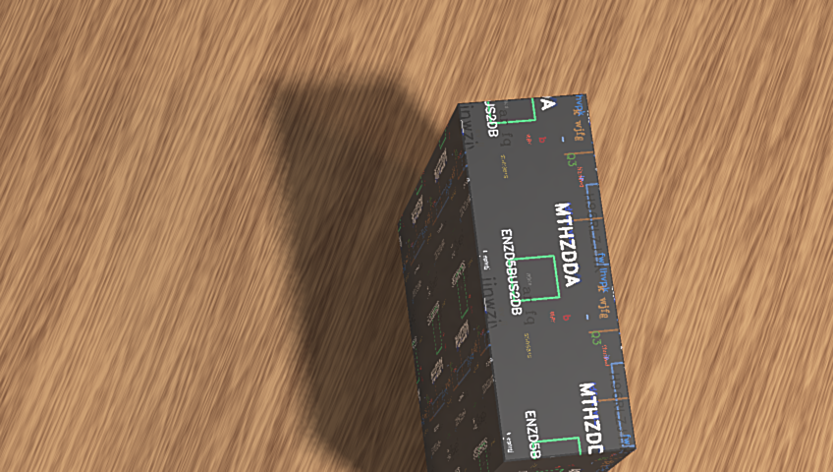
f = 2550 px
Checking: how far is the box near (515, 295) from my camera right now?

1.13 metres

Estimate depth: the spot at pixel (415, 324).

1.32 metres

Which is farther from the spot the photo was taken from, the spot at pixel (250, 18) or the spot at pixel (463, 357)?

The spot at pixel (250, 18)

